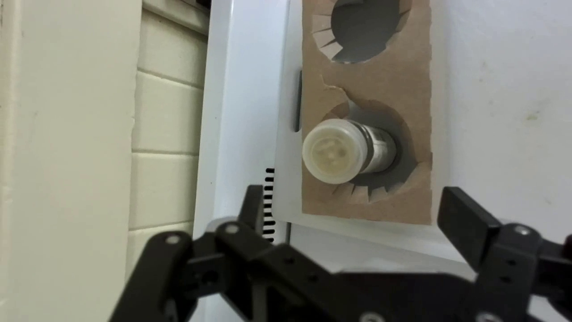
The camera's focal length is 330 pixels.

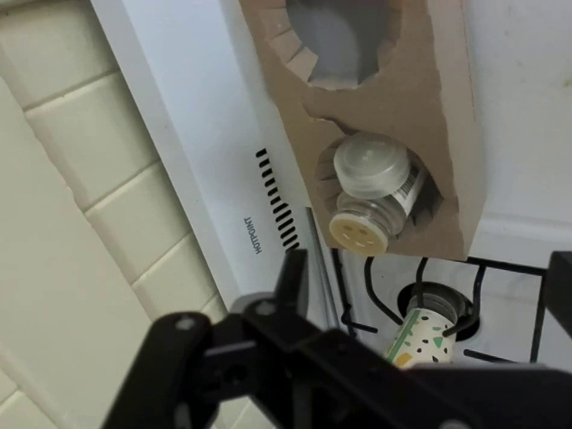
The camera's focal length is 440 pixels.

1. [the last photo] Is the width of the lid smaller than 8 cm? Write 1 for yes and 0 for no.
1
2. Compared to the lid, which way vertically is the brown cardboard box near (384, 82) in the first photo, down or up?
up
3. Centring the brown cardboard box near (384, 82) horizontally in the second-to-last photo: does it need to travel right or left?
left
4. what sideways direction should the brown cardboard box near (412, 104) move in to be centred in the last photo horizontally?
left
